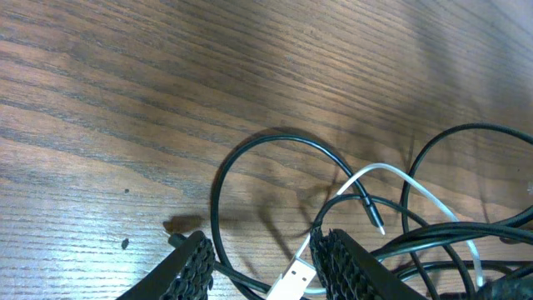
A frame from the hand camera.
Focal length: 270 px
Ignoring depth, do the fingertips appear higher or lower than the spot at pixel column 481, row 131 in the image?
Lower.
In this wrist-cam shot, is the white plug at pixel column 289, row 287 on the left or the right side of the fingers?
Right.
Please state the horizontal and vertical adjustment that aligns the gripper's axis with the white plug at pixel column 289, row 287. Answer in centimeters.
1.1 cm to the right, then 4.6 cm down.
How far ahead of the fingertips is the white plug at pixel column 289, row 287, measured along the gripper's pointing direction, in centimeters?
1.8 cm.
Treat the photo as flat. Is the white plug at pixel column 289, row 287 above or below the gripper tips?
Below.
